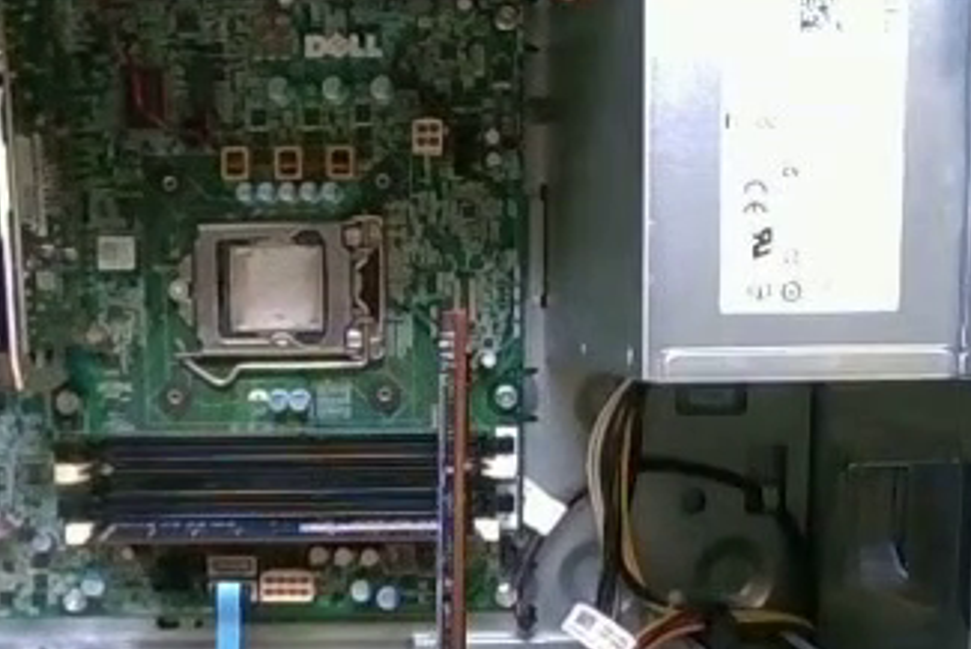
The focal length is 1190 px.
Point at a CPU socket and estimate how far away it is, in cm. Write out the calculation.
Position in the image: (282, 291)
Endpoints: (187, 306), (383, 295)
Size in the image = sqrt((383 - 187)**2 + (306 - 295)**2) = 196 px
Actual size ~ 6.9 cm
Distance from the camera = focal length * actual size / size in the image = 1190 * 6.9 / 196 = 41.9 cm
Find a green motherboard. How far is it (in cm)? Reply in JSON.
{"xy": [249, 162], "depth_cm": 40.9}
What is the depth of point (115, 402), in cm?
42.5
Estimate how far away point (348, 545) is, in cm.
42.2
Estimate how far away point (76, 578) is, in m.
0.43
